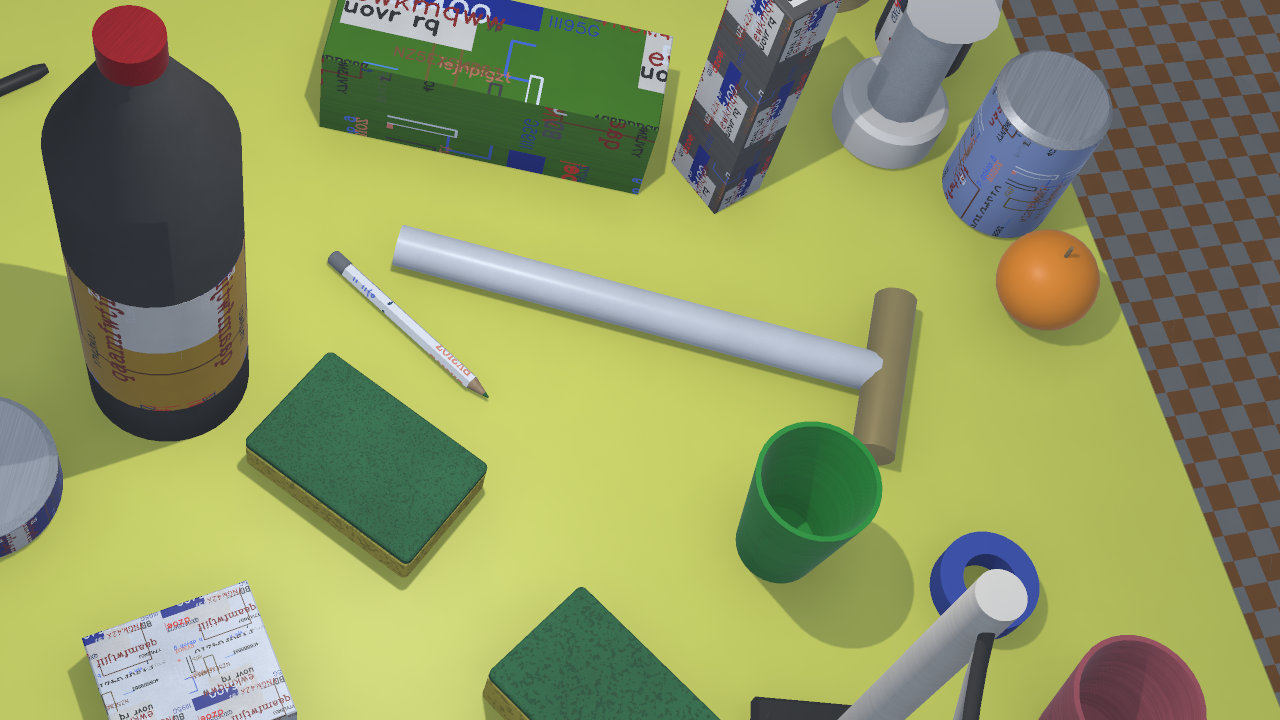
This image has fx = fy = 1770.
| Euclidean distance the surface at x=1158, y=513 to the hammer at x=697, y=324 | 12 in. |
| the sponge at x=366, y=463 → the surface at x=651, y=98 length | 11 in. |
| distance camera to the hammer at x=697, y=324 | 41 in. |
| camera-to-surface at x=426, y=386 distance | 40 in. |
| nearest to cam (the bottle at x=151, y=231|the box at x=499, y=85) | The bottle. |
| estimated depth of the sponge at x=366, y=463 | 38 in. |
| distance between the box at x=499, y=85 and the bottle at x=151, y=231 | 12 in. |
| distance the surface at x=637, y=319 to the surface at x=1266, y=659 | 46 in. |
